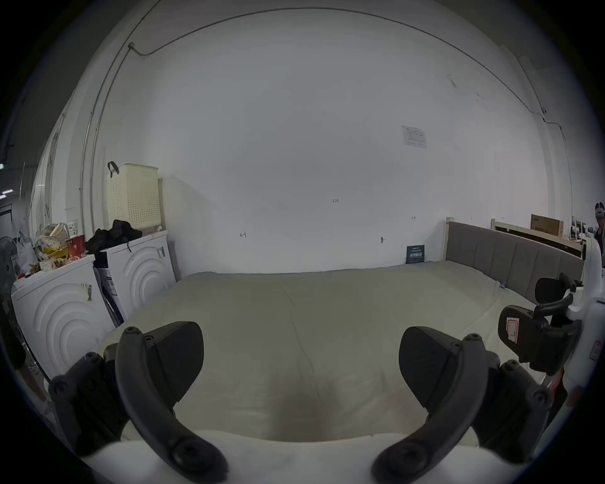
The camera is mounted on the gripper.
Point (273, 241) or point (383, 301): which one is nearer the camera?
Point (383, 301).

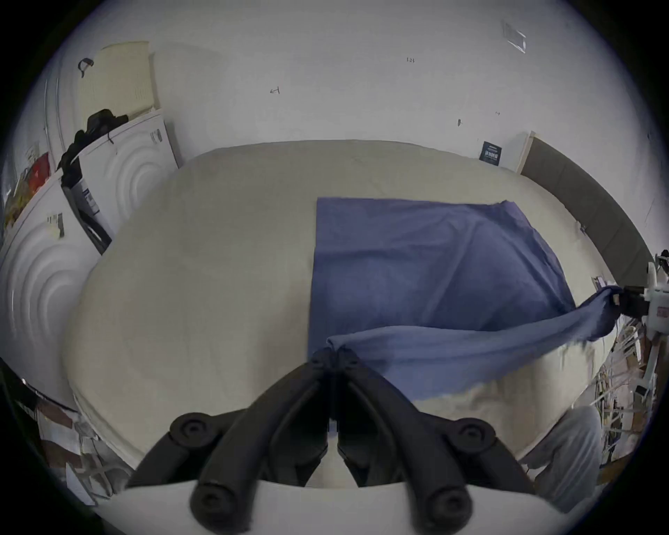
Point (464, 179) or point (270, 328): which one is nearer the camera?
Point (270, 328).

